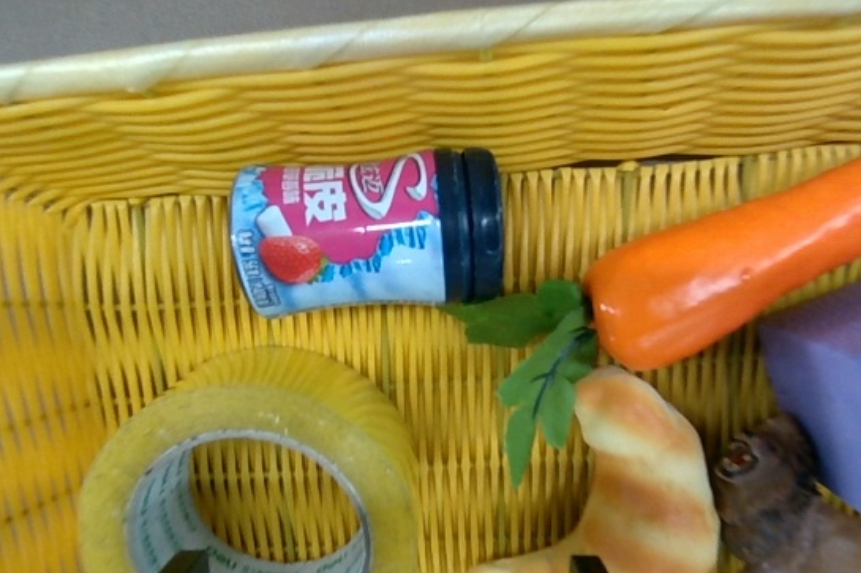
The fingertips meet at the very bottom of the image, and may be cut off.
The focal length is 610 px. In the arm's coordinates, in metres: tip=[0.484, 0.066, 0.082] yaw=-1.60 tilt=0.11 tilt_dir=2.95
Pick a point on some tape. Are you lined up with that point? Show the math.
Tape: at (321, 400)
Spot straight below the gripper: (402, 504)
Error right in the picture ≈ -0.025 m
Error up in the picture ≈ 0.035 m
Picture right, in the arm's axes = (cos(yaw), sin(yaw)) = (cos(-1.60), sin(-1.60)) = (-0.029, -1.000)
Picture up, in the arm's axes = (-sin(yaw), cos(yaw)) = (1.000, -0.029)
Move = error right × picture right + error up × picture up = -0.025 × (-0.029, -1.000) + 0.035 × (1.000, -0.029) = (0.036, 0.024) m
Target = tip + move = (0.484, 0.066) + (0.036, 0.024) = (0.520, 0.090) m
Distance to move = √(0.036² + 0.024²) = 0.043 m
Lined up (within 0.02 m)? 0.043 ≥ 0.02, so no
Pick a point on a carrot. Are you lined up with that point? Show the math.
Carrot: at (748, 258)
Spot straight below the gripper: (402, 504)
Error right in the picture ≈ 0.109 m
Error up in the picture ≈ 0.078 m
Picture right, in the arm's axes = (cos(yaw), sin(yaw)) = (cos(-1.60), sin(-1.60)) = (-0.029, -1.000)
Picture up, in the arm's axes = (-sin(yaw), cos(yaw)) = (1.000, -0.029)
Move = error right × picture right + error up × picture up = 0.109 × (-0.029, -1.000) + 0.078 × (1.000, -0.029) = (0.075, -0.111) m
Target = tip + move = (0.484, 0.066) + (0.075, -0.111) = (0.559, -0.045) m
Distance to move = √(0.075² + (-0.111)²) = 0.134 m
Lined up (within 0.02 m)? 0.134 ≥ 0.02, so no
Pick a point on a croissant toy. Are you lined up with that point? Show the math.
Croissant toy: at (637, 518)
Spot straight below the gripper: (402, 504)
Error right in the picture ≈ 0.082 m
Error up in the picture ≈ -0.015 m
Picture right, in the arm's axes = (cos(yaw), sin(yaw)) = (cos(-1.60), sin(-1.60)) = (-0.029, -1.000)
Picture up, in the arm's axes = (-sin(yaw), cos(yaw)) = (1.000, -0.029)
Move = error right × picture right + error up × picture up = 0.082 × (-0.029, -1.000) + (-0.015) × (1.000, -0.029) = (-0.017, -0.082) m
Target = tip + move = (0.484, 0.066) + (-0.017, -0.082) = (0.467, -0.016) m
Distance to move = √((-0.017)² + (-0.082)²) = 0.084 m
Lined up (within 0.02 m)? 0.084 ≥ 0.02, so no
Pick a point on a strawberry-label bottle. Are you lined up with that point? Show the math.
Strawberry-label bottle: at (360, 226)
Spot straight below the gripper: (402, 504)
Error right in the picture ≈ -0.010 m
Error up in the picture ≈ 0.090 m
Picture right, in the arm's axes = (cos(yaw), sin(yaw)) = (cos(-1.60), sin(-1.60)) = (-0.029, -1.000)
Picture up, in the arm's axes = (-sin(yaw), cos(yaw)) = (1.000, -0.029)
Move = error right × picture right + error up × picture up = -0.010 × (-0.029, -1.000) + 0.090 × (1.000, -0.029) = (0.090, 0.007) m
Target = tip + move = (0.484, 0.066) + (0.090, 0.007) = (0.574, 0.073) m
Distance to move = √(0.090² + 0.007²) = 0.090 m
Lined up (within 0.02 m)? 0.090 ≥ 0.02, so no
